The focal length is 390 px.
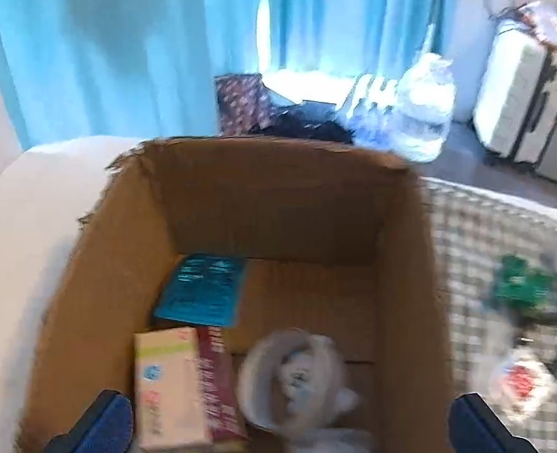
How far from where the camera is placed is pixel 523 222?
415 mm

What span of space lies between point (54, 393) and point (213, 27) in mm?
1615

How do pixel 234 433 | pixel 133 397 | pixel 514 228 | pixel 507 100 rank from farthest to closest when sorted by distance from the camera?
pixel 507 100
pixel 514 228
pixel 133 397
pixel 234 433

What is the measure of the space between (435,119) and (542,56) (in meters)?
0.565

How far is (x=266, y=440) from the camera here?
272 mm

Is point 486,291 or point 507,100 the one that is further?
point 507,100

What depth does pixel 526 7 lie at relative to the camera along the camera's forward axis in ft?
4.209

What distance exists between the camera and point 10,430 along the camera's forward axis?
0.269 m

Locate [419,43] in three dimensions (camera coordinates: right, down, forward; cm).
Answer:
(70.9, -97.4, 176.3)

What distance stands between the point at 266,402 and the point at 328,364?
6.2 cm

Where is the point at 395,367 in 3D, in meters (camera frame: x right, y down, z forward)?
(0.086, 0.101, 0.259)

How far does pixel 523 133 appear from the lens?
1456mm

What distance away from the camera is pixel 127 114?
902mm

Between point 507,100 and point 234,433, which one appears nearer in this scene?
point 234,433

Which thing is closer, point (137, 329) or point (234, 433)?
point (234, 433)

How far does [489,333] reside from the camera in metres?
0.346

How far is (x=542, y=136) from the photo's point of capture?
1430 millimetres

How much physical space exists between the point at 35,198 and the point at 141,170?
285mm

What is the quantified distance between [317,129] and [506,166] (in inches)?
36.74

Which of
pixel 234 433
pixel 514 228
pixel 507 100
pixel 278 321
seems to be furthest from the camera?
pixel 507 100

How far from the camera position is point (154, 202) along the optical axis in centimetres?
34.2

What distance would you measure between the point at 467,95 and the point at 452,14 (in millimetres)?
457

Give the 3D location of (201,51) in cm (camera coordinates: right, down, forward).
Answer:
(-25.7, -59.3, 119.2)
